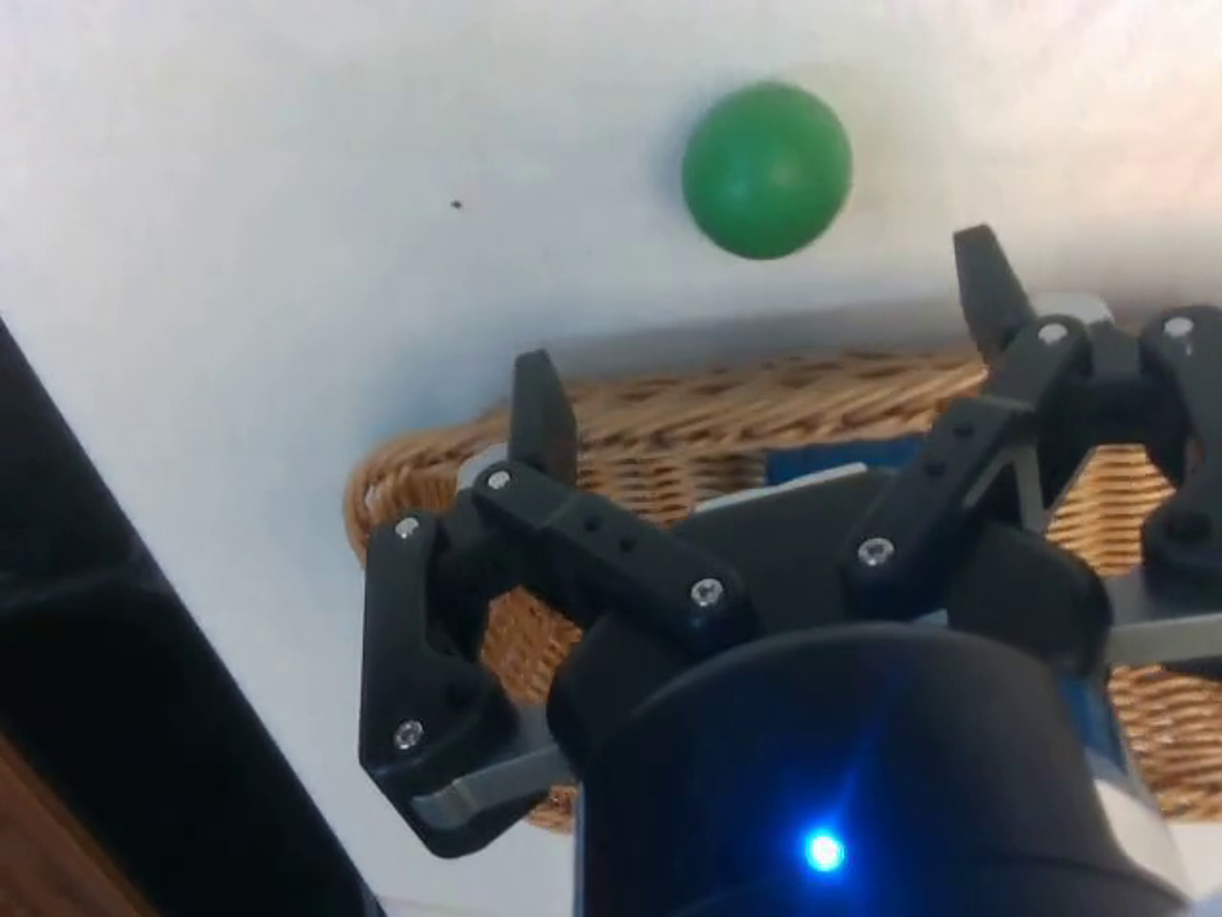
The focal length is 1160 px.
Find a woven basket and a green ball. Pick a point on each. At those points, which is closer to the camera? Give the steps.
Woven basket: pixel (669, 440), depth ≈ 31.6 cm
Green ball: pixel (770, 153), depth ≈ 28.6 cm
Compare the depths: 28.6 < 31.6
Answer: green ball
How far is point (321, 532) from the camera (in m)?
0.445
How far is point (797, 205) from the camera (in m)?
0.293
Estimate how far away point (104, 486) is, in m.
0.449
